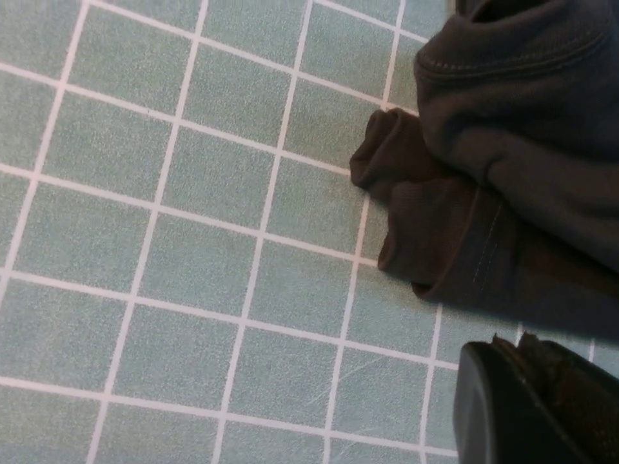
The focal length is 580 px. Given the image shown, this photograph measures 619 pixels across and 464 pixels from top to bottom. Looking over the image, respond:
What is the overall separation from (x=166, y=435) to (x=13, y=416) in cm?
5.8

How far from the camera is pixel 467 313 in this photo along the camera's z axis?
29.8 cm

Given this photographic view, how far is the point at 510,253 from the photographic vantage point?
28.0 centimetres

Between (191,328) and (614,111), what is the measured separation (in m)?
0.20

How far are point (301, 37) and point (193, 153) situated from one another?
8.1cm

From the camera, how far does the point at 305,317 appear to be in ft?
0.87

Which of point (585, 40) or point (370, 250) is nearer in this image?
point (585, 40)

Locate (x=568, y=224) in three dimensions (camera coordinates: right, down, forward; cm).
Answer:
(11.5, -0.3, 26.5)

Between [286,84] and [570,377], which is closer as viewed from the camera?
[570,377]

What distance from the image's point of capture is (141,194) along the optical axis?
245mm

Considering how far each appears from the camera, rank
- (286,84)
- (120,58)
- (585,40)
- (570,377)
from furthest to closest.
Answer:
1. (286,84)
2. (120,58)
3. (585,40)
4. (570,377)

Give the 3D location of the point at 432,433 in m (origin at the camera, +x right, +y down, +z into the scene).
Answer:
(0.059, 0.097, 0.281)

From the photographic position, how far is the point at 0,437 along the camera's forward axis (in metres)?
0.21

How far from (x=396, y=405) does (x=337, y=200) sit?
3.99 inches

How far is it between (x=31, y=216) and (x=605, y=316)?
28.0 cm

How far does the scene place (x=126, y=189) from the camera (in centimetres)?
24.3

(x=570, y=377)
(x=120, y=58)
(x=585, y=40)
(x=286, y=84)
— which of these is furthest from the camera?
(x=286, y=84)

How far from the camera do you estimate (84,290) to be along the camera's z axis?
23.2 cm

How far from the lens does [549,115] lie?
0.806ft

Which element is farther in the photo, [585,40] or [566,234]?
[566,234]

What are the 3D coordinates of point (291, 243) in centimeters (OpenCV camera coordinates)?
(-0.8, 0.5, 26.8)

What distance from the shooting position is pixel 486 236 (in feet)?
0.90

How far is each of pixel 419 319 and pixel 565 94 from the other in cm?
12.0
